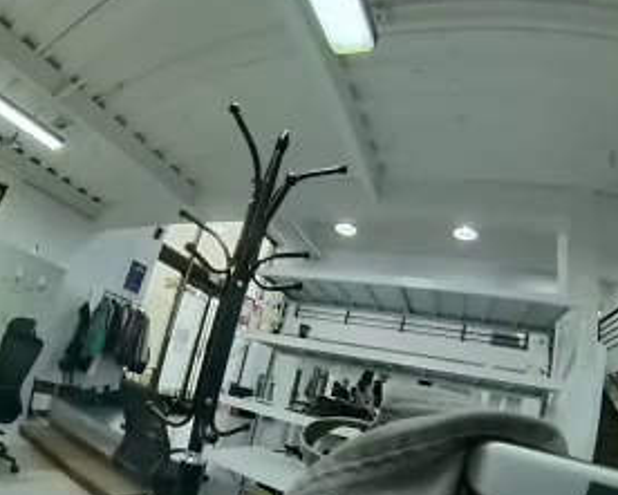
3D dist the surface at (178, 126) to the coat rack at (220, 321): 2.37 metres
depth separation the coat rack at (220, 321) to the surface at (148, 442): 0.99 metres
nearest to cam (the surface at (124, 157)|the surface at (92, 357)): The surface at (124, 157)
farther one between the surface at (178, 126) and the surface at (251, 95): The surface at (178, 126)
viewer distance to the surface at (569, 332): 1.46 metres
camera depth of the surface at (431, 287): 1.68 metres
